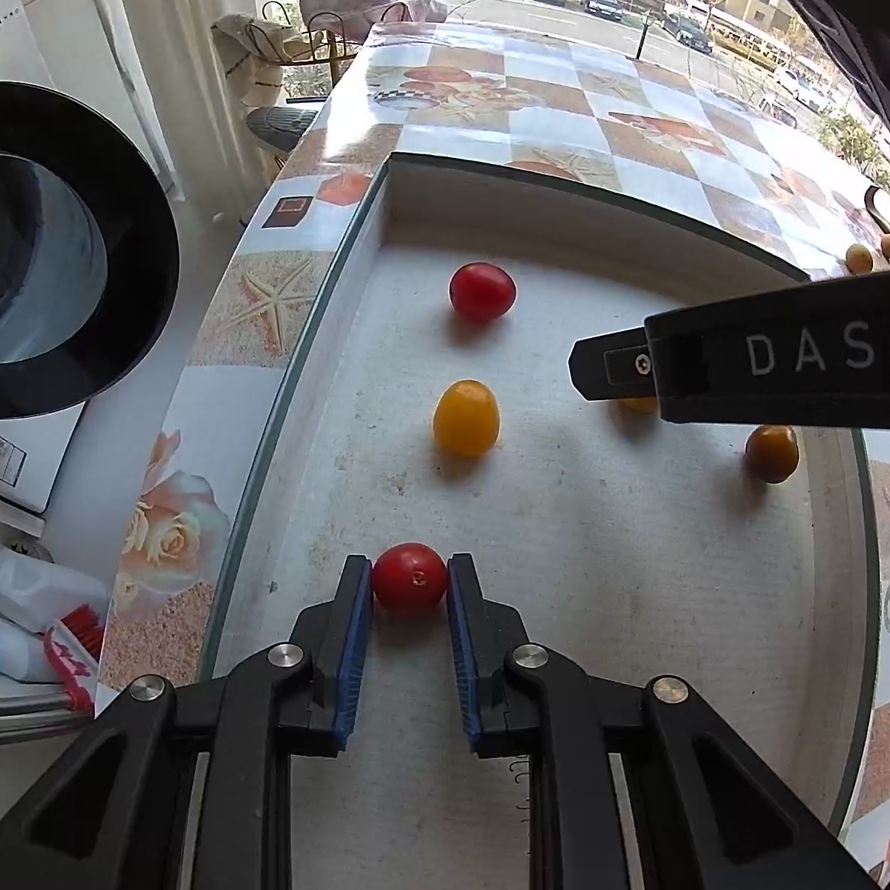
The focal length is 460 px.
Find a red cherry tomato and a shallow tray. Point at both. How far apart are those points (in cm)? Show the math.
Red cherry tomato: at (409, 580), depth ≈ 11.2 cm
Shallow tray: at (377, 196), depth ≈ 15.9 cm
Gap in the image plane ≈ 13.3 cm
Depth gap = 15.9 - 11.2 = 4.7 cm
Total distance = sqrt(gap in the image plane^2 + depth gap^2) = sqrt(13.3^2 + 4.7^2) = 14.1 cm
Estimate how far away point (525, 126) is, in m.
0.235
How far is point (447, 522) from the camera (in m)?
0.136
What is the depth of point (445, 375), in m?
0.156
